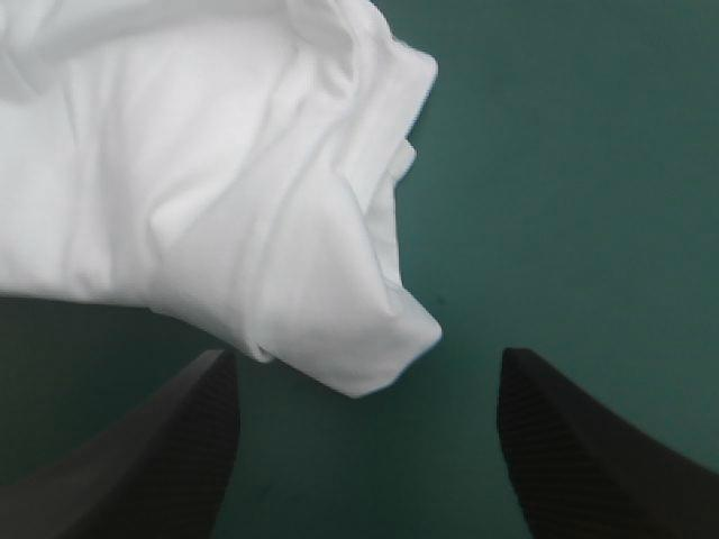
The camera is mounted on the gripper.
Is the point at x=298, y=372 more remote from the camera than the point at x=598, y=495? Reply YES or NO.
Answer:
YES
